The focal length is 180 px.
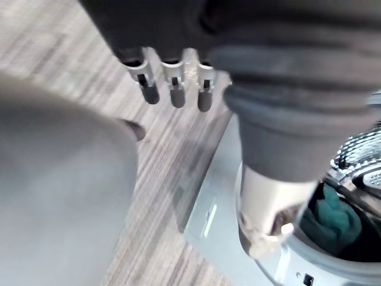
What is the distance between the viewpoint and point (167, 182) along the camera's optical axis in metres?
0.604

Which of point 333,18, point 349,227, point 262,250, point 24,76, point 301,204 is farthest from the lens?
point 24,76

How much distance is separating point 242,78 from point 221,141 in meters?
0.571

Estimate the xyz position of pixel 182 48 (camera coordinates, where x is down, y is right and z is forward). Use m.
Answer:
(-0.040, -0.004, 0.071)

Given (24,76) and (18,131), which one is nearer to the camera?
(18,131)

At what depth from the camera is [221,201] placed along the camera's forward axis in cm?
50.2

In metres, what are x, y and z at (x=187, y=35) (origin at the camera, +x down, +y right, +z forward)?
(-0.042, -0.003, 0.067)

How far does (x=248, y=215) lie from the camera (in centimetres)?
14.3

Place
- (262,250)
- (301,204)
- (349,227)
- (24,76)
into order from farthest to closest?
(24,76) → (349,227) → (262,250) → (301,204)

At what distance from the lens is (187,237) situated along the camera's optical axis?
1.864ft

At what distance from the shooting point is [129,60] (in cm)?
12.4

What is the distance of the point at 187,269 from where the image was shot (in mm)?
602

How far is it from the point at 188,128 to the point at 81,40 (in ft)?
1.365

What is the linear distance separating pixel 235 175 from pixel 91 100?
1.544ft

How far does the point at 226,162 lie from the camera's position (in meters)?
0.558

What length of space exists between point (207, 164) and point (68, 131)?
0.550 meters

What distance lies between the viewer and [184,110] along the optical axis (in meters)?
0.662

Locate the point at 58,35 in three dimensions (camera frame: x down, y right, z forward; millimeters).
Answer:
(-323, -387, 513)

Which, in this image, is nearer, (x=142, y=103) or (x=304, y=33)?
(x=304, y=33)

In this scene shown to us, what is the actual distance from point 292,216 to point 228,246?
0.334 metres

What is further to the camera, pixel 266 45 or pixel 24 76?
pixel 24 76

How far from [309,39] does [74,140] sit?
0.574 ft

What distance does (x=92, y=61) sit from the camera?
1.787 feet
